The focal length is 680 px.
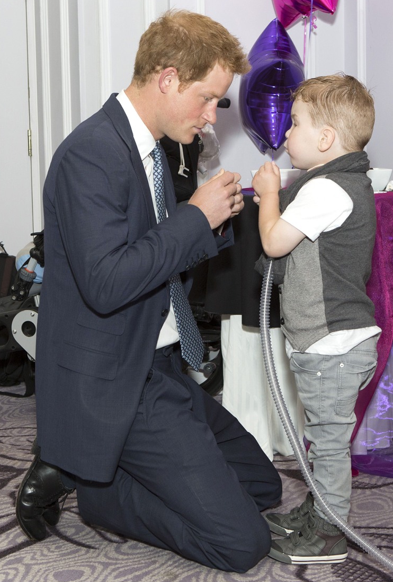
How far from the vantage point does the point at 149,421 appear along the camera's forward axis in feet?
5.05

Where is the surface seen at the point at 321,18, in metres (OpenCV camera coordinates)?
(0.54, -1.17, 2.91)

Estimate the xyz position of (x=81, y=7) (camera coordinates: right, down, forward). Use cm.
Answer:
(-54, -134, 321)

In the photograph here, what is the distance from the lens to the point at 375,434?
2173 millimetres

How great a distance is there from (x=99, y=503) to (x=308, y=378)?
0.60 metres

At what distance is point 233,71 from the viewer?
157 cm

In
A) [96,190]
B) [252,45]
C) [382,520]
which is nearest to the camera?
[96,190]

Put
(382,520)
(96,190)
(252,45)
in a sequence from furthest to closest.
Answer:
(252,45) > (382,520) > (96,190)

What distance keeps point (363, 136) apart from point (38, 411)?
3.21 feet

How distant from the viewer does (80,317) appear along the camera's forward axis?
1471mm

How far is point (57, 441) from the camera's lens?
1535mm

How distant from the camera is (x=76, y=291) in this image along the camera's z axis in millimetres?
1495

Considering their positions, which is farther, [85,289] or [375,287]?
[375,287]

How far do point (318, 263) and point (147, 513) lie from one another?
70 cm

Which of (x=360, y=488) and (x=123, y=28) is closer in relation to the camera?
(x=360, y=488)

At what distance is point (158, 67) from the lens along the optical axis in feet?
4.94

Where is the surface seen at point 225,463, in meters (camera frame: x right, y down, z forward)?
(0.07, 0.41, 1.60)

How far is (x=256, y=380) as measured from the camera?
2.24m

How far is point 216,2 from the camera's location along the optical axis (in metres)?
2.75

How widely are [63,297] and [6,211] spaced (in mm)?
2287

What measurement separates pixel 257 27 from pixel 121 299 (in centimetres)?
185

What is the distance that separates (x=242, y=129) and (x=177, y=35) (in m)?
1.38
